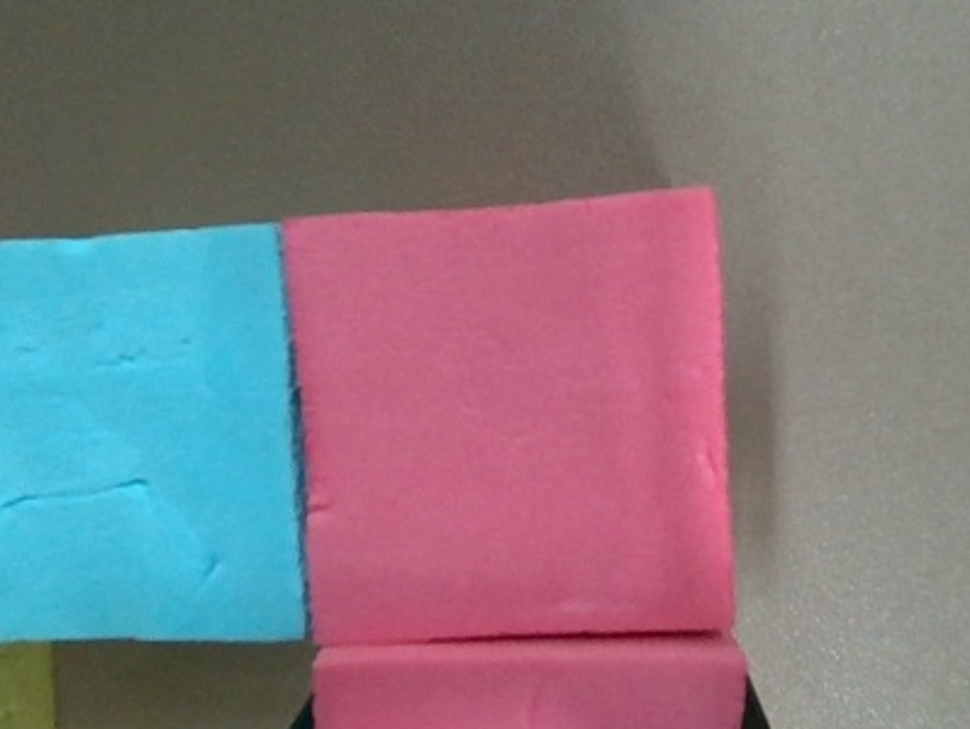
Operator: If the wrist camera were rolled a full turn about its viewing axis before the shot, which side of the blue block seen at (84, 398) would the pink block seen at (510, 369) appear on, right or left?
Robot: right
Operator: If a scanner moves across this frame right to left, which of the blue block seen at (84, 398) or the pink block seen at (510, 369) gets scanned earlier?
Robot: the pink block
